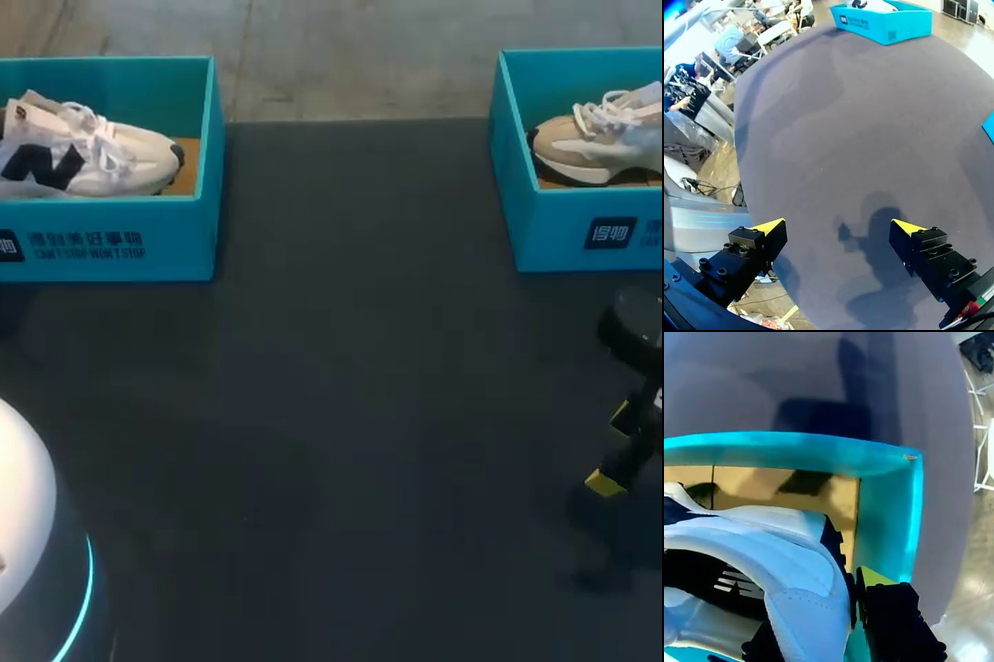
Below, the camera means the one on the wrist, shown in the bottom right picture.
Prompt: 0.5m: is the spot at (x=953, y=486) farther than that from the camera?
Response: nope

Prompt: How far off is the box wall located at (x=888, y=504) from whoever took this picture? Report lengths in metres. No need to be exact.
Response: 0.14

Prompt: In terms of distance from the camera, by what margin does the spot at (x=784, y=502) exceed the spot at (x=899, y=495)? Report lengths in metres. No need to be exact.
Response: 0.11

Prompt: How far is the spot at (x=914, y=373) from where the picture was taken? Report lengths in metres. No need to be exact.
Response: 0.24

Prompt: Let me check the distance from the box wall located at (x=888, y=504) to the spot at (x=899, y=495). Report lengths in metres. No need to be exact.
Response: 0.02

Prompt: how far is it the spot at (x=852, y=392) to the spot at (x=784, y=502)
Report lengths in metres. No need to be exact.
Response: 0.19

